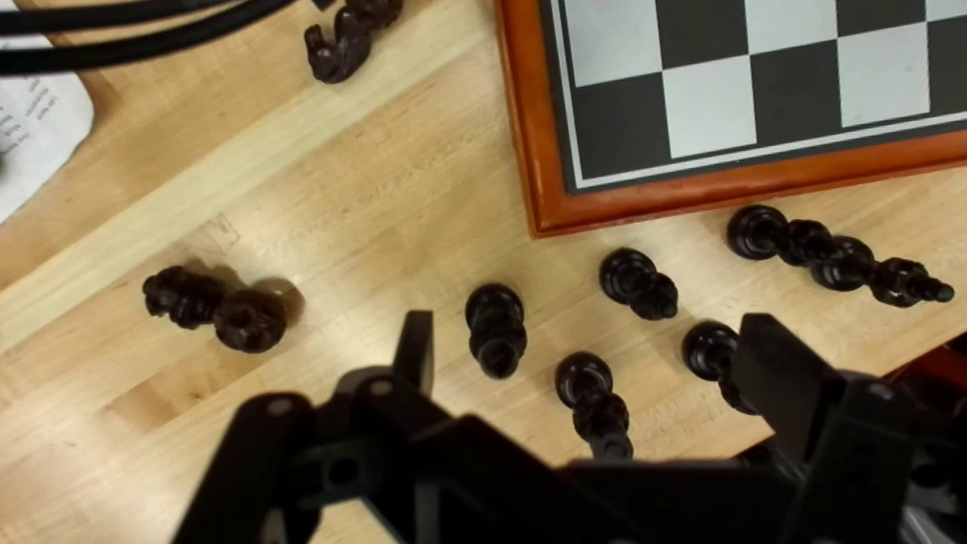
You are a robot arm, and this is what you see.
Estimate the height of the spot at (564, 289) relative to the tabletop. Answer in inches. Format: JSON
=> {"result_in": 0.0}
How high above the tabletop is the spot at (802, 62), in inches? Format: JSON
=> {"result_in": 0.7}
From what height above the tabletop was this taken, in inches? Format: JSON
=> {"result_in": 11.2}
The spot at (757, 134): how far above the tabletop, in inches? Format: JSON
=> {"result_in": 0.7}
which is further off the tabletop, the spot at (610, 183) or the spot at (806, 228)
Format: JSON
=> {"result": "spot at (806, 228)"}
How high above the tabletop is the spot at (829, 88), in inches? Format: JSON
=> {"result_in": 0.7}
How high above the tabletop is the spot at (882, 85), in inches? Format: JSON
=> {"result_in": 0.7}
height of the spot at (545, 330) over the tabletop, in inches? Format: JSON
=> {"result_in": 0.0}
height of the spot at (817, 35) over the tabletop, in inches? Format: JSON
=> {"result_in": 0.7}
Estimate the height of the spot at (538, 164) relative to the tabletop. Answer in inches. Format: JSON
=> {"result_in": 0.6}
